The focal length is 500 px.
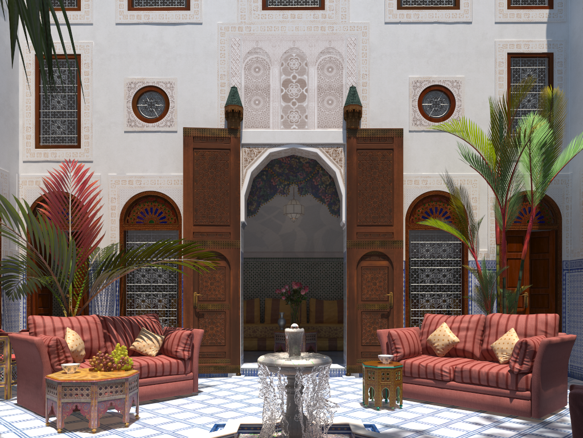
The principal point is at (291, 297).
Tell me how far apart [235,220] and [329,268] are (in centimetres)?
265

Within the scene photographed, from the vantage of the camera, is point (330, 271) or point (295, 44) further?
point (330, 271)

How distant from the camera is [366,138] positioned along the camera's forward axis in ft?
16.6

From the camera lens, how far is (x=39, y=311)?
5266 millimetres

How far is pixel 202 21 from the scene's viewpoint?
514 centimetres

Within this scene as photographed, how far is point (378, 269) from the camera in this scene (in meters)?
5.07

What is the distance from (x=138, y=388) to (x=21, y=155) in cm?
327

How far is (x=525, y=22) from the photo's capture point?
512 centimetres

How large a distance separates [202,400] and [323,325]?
300cm

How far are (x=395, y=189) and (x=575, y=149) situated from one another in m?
1.59

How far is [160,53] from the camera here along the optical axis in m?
5.14

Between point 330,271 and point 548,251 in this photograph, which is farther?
point 330,271

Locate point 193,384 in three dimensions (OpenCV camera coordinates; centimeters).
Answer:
(-82, 72, 417)

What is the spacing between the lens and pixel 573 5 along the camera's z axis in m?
5.04

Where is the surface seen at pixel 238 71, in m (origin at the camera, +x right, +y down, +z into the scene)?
(-0.54, -2.32, 5.13)

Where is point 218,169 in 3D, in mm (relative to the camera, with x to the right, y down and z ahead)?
(-736, -1298, 5054)

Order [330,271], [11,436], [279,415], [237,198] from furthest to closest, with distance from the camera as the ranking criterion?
[330,271] → [237,198] → [11,436] → [279,415]

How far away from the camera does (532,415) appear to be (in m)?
3.29

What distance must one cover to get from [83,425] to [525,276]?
4340mm

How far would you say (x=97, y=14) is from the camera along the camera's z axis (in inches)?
203

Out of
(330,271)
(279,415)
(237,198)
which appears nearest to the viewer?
(279,415)

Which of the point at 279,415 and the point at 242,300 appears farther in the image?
the point at 242,300

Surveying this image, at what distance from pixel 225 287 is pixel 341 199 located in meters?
1.51
